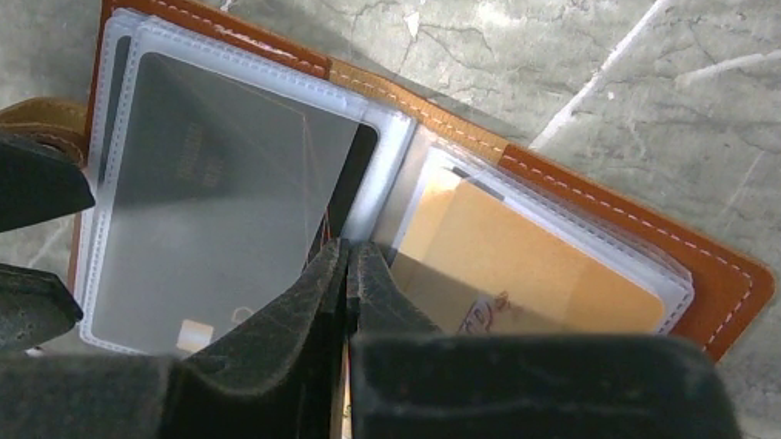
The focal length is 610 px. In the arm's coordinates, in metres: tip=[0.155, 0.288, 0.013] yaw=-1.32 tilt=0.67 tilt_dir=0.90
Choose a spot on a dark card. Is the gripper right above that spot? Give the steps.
Dark card: at (217, 207)
Going straight down, the gripper lands at: (370, 239)
Offset right in the image ≈ -0.031 m
Offset up in the image ≈ 0.010 m
Image right, in the arm's axes = (cos(yaw), sin(yaw)) = (cos(-1.32), sin(-1.32)) = (0.248, -0.969)
Image up, in the arm's axes = (-sin(yaw), cos(yaw)) = (0.969, 0.248)
Move = offset right × image right + offset up × image up = -0.031 × (0.248, -0.969) + 0.010 × (0.969, 0.248) = (0.002, 0.033) m
Goal = tip + move = (0.155, 0.288) + (0.002, 0.033) = (0.157, 0.321) m
Length of the move = √(0.002² + 0.033²) = 0.033 m
Lined up (within 0.02 m)? 0.033 ≥ 0.02, so no
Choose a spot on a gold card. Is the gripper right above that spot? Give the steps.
Gold card: at (533, 268)
Going straight down, the gripper lands at: (370, 239)
Offset right in the image ≈ 0.043 m
Offset up in the image ≈ 0.007 m (as if seen from straight overhead; perspective puts the point's pixel below the landing spot)
Image right, in the arm's axes = (cos(yaw), sin(yaw)) = (cos(-1.32), sin(-1.32)) = (0.248, -0.969)
Image up, in the arm's axes = (-sin(yaw), cos(yaw)) = (0.969, 0.248)
Move = offset right × image right + offset up × image up = 0.043 × (0.248, -0.969) + 0.007 × (0.969, 0.248) = (0.017, -0.040) m
Goal = tip + move = (0.155, 0.288) + (0.017, -0.040) = (0.172, 0.248) m
Length of the move = √(0.017² + (-0.040)²) = 0.043 m
Lined up (within 0.02 m)? 0.043 ≥ 0.02, so no
